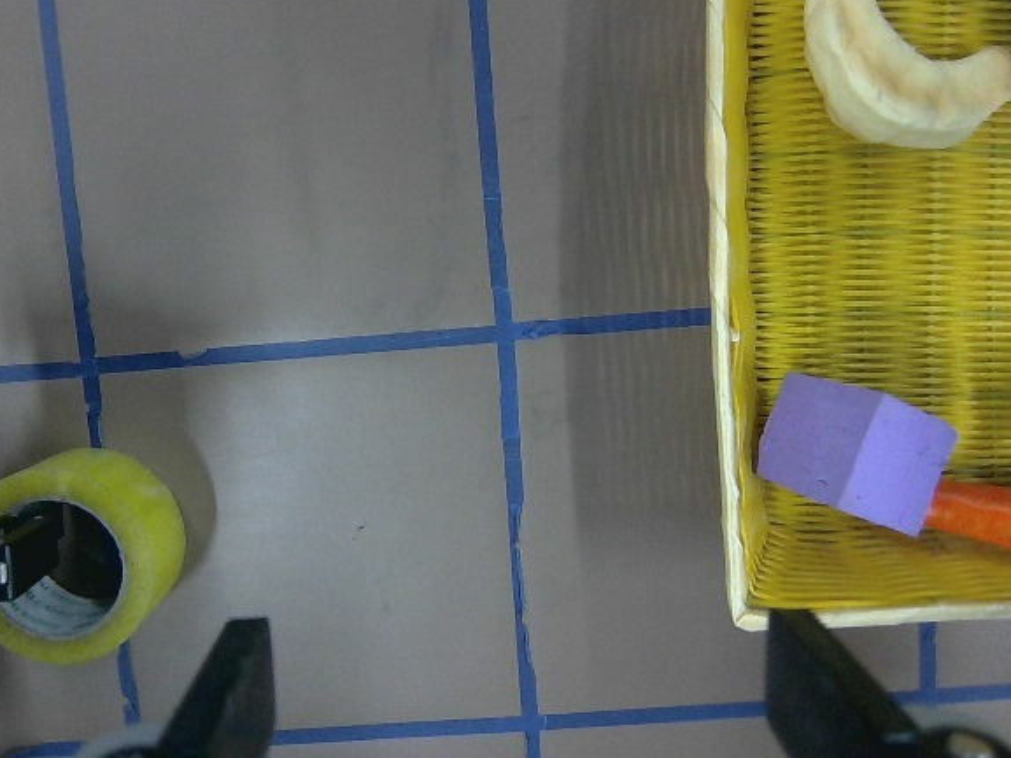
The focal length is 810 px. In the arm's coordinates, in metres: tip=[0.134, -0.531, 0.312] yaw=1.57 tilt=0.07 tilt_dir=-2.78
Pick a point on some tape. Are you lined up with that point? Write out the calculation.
Tape: pixel (55, 625)
Where the gripper would land: (493, 418)
Offset right in the image ~ -0.248 m
Offset up in the image ~ -0.107 m
Image right, in the arm's axes = (cos(yaw), sin(yaw)) = (cos(1.57), sin(1.57)) = (0.001, 1.000)
Image up, in the arm's axes = (-sin(yaw), cos(yaw)) = (-1.000, 0.001)
Move = offset right * image right + offset up * image up = -0.248 * (0.001, 1.000) + (-0.107) * (-1.000, 0.001) = (0.107, -0.248) m
Goal = tip + move = (0.134, -0.531) + (0.107, -0.248) = (0.241, -0.779) m
Length of the move = sqrt(0.107**2 + (-0.248)**2) = 0.270 m
Lined up (within 0.02 m)? 0.270 >= 0.02, so no
